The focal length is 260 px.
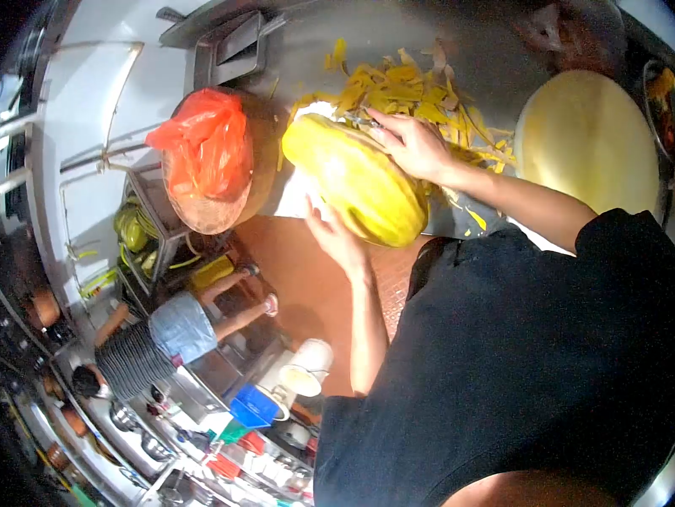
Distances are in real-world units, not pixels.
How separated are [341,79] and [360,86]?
2.04 inches

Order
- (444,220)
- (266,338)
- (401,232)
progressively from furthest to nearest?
(266,338), (444,220), (401,232)

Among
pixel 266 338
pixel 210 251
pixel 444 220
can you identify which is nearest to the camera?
pixel 444 220

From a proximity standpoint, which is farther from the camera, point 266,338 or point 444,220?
point 266,338

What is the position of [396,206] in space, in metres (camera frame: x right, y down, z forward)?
(0.096, -0.076, 0.412)

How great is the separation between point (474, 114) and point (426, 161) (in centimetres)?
25.7

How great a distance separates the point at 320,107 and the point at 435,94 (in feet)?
0.848

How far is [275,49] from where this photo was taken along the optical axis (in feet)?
1.670

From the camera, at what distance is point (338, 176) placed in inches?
15.69

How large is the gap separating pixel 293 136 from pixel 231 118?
0.449 feet

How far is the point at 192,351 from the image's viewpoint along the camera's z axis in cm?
121.3

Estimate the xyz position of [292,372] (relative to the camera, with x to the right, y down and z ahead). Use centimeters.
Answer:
(-34.4, 86.9, 175.1)

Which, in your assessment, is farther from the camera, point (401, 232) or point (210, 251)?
point (210, 251)

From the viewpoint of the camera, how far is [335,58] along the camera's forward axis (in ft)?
1.562

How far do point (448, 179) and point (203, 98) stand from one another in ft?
1.743

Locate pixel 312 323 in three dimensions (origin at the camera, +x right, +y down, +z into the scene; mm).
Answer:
(-189, 524, 1900)

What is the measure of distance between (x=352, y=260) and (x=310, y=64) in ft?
1.572

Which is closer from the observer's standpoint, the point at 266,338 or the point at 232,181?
the point at 232,181

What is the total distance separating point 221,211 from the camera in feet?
2.041

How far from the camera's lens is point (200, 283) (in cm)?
187.4

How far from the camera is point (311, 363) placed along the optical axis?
1717 mm

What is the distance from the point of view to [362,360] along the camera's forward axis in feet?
1.391

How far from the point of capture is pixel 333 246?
416 mm
